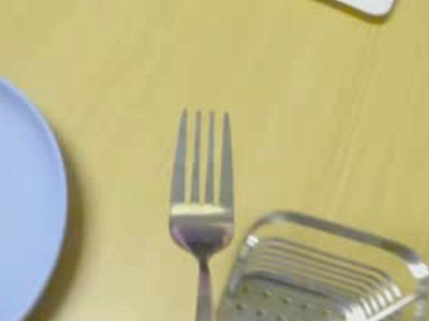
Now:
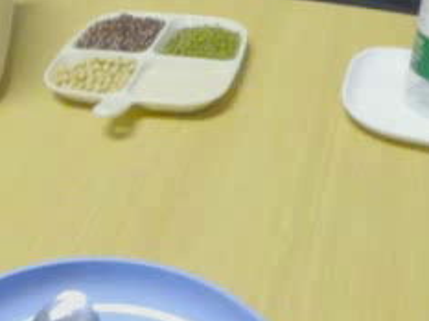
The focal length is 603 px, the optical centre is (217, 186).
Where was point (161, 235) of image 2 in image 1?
[13, 45]
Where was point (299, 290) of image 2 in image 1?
[112, 106]
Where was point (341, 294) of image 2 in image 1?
[148, 115]
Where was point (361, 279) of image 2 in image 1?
[173, 105]
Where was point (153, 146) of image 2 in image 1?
out of view
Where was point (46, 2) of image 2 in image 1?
out of view
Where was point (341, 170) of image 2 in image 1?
[200, 1]
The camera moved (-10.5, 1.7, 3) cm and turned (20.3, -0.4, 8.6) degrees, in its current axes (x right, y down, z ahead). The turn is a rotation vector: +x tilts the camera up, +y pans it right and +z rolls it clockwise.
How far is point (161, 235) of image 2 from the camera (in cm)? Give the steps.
Match in image 1: (13, 45)
Lens distortion: too large to triangulate
Depth by eye ≈ 36.3 cm
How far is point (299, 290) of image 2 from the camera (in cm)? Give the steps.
Match in image 1: (112, 106)
Lens distortion: too large to triangulate
Depth by eye ≈ 32.8 cm
